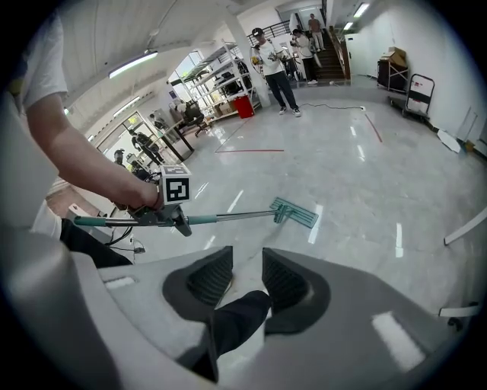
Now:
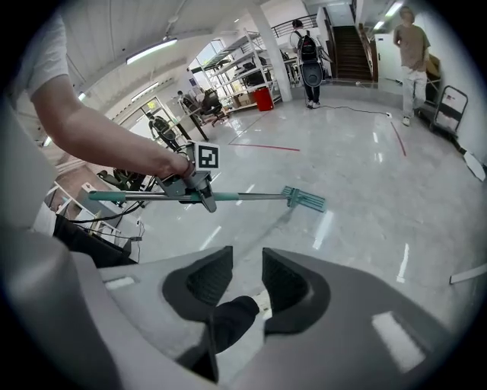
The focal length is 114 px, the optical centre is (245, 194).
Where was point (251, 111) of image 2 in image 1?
[233, 119]
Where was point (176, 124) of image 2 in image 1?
[160, 137]
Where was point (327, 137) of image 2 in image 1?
[307, 136]
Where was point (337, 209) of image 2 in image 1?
[326, 197]
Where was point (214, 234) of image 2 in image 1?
[212, 240]
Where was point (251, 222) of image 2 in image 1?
[248, 222]
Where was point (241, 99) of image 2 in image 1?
[222, 108]
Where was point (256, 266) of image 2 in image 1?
[260, 262]
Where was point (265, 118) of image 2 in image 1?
[247, 125]
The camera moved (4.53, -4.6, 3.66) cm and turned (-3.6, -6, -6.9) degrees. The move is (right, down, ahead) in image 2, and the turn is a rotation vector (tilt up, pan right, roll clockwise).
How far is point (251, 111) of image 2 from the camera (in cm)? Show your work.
Same point in image 1: (233, 119)
Lens distortion: too large to triangulate
Estimated depth ≈ 252.1 cm
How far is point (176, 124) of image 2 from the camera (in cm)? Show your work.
Same point in image 1: (160, 137)
Lens distortion: too large to triangulate
Estimated depth ≈ 170.1 cm
